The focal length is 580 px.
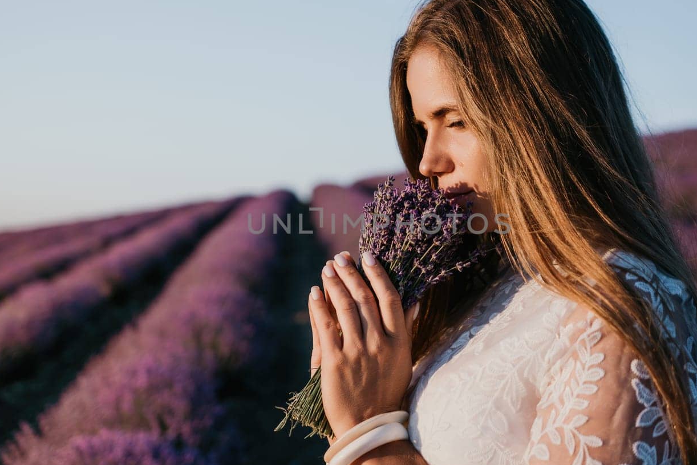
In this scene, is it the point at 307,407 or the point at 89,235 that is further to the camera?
the point at 89,235

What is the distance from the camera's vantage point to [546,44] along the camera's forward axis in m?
1.19

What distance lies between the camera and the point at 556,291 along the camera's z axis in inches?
41.6

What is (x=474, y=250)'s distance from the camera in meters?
1.49

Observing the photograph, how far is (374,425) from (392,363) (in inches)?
5.0

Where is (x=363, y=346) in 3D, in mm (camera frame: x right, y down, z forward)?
(32, 230, 1172)

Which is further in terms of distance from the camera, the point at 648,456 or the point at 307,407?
the point at 307,407

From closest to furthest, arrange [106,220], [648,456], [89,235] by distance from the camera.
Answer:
[648,456]
[89,235]
[106,220]

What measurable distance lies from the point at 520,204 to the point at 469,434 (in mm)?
457

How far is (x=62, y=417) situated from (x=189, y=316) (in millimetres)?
1996

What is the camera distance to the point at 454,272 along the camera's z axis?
5.25ft

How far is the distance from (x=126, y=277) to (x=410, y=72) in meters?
9.22

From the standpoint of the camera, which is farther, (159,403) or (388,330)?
(159,403)

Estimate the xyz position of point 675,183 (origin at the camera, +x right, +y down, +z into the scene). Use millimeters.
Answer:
(1895, -284, 3264)

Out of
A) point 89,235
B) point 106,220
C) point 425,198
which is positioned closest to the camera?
point 425,198

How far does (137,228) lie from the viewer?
63.4 ft

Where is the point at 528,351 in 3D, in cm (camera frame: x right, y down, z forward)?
(33, 22, 105)

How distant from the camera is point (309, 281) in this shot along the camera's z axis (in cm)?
1063

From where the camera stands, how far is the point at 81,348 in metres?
7.40

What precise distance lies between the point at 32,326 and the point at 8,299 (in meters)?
2.15

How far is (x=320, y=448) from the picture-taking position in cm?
464

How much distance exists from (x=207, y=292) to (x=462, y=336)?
5.43 m

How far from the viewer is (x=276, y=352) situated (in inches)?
232
